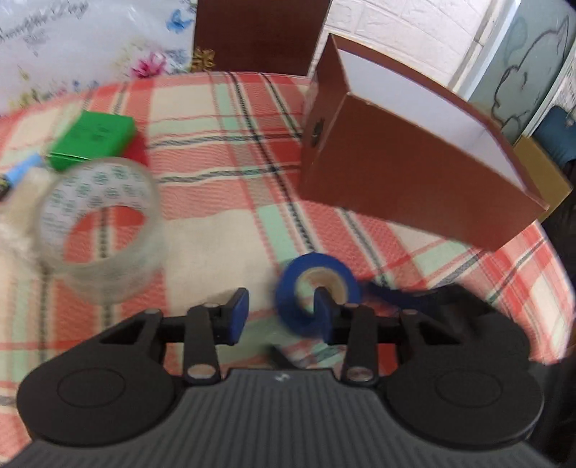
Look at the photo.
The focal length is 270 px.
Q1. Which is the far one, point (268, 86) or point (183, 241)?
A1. Point (268, 86)

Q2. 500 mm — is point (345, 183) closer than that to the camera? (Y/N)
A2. Y

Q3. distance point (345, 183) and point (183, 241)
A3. 130 mm

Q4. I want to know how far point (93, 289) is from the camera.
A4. 116 mm

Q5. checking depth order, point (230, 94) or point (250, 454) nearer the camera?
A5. Point (250, 454)

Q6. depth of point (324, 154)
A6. 183 mm

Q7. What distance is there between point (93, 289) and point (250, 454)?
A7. 124 mm

